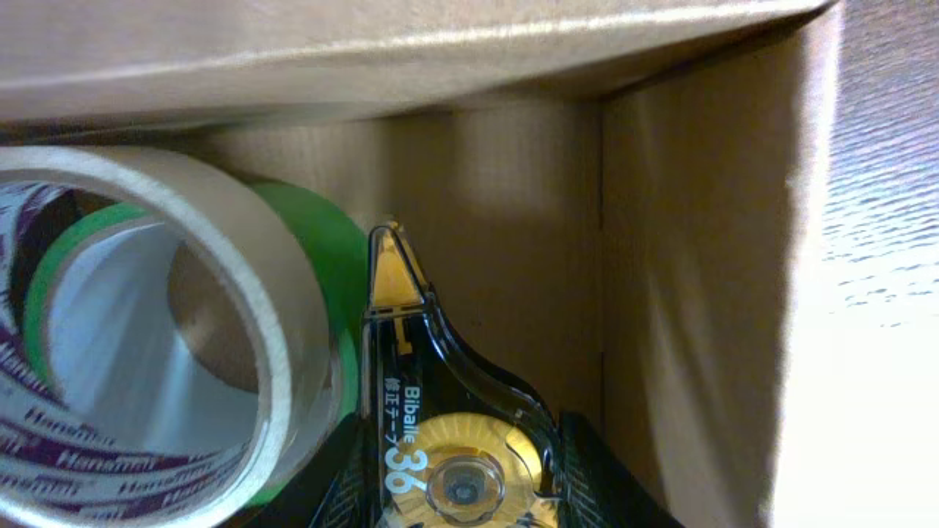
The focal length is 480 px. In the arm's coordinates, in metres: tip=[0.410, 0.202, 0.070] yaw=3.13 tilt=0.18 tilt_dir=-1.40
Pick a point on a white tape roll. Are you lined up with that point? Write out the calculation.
White tape roll: at (69, 462)
Going straight down, the gripper lands at: (464, 437)
Error right in the image ≈ -0.102 m
Error up in the image ≈ -0.022 m
Image right, in the arm's axes = (cos(yaw), sin(yaw)) = (cos(3.13), sin(3.13)) = (-1.000, 0.012)
Image up, in the arm's axes = (-sin(yaw), cos(yaw)) = (-0.012, -1.000)
Move = error right × image right + error up × image up = -0.102 × (-1.000, 0.012) + (-0.022) × (-0.012, -1.000) = (0.102, 0.021) m
Goal = tip + move = (0.410, 0.202) + (0.102, 0.021) = (0.512, 0.223) m
Distance to move = √(0.102² + 0.021²) = 0.104 m
Lined up (within 0.02 m)? 0.104 ≥ 0.02, so no
